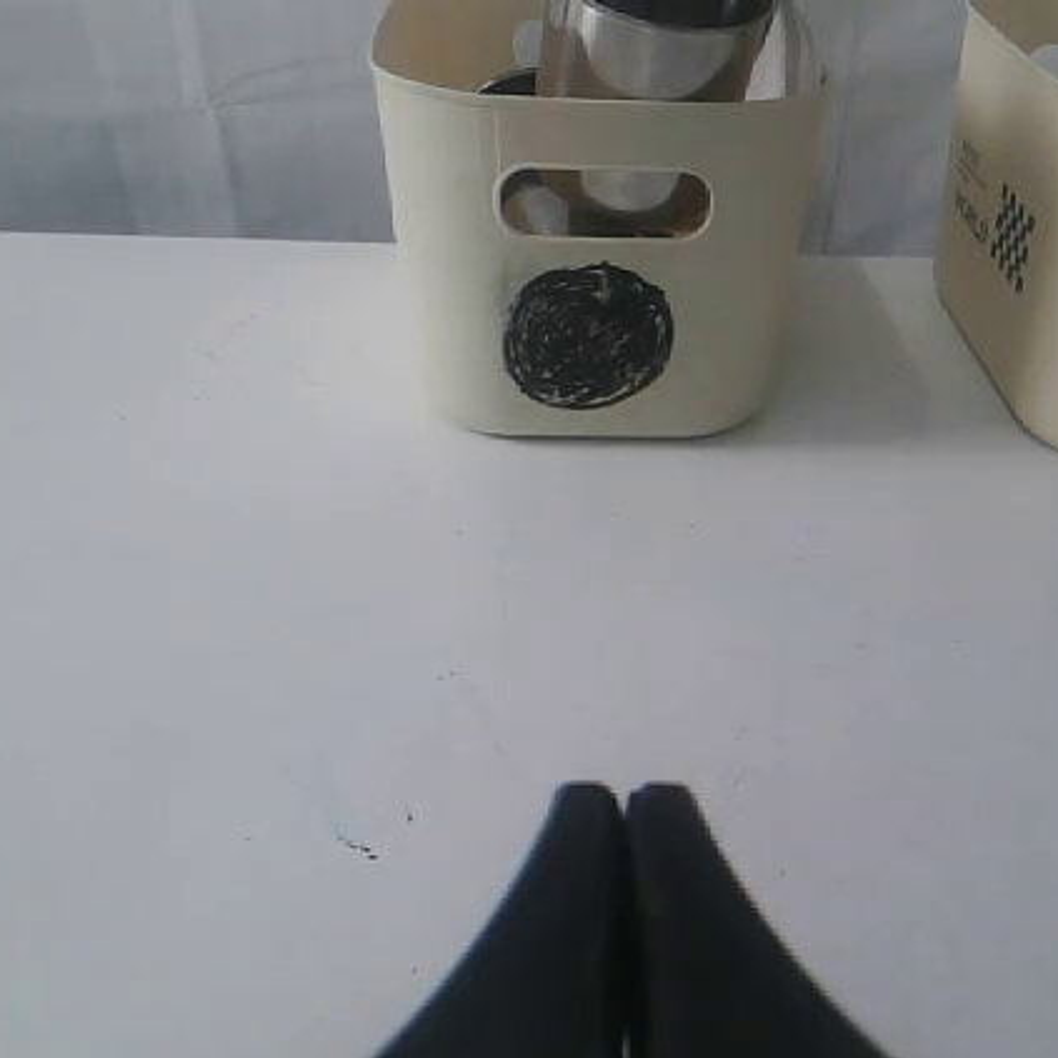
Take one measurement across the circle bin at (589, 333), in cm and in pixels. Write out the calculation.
Real span: about 15.7 cm
Edges: (396, 218), (804, 218)
Span in pixels = 804 - 396 = 408 px
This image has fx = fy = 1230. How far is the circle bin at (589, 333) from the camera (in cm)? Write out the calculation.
Depth = focal length * real span / span in pixels = 1230 * 15.7 / 408 = 47.3 cm
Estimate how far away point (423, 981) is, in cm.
29.9
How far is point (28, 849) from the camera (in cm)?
32.9
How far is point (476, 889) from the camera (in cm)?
32.3
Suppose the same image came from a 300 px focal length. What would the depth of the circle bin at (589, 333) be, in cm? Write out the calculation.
Depth = focal length * real span / span in pixels = 300 * 15.7 / 408 = 11.5 cm
